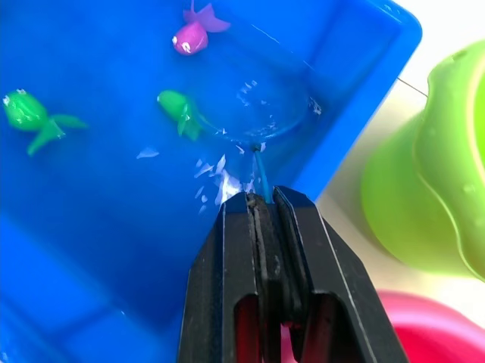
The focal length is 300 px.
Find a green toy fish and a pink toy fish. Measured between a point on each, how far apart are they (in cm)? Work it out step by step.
Green toy fish: at (172, 101), depth ≈ 17.4 cm
Pink toy fish: at (191, 39), depth ≈ 18.1 cm
Difference in the image plane ≈ 4.1 cm
Depth difference = 18.1 − 17.4 = 0.7 cm
Distance = √(difference in the image plane² + depth difference²) = √(4.1² + 0.7²) = 4.2 cm
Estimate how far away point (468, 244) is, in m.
0.099
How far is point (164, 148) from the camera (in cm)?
17.2
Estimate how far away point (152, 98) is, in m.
0.179
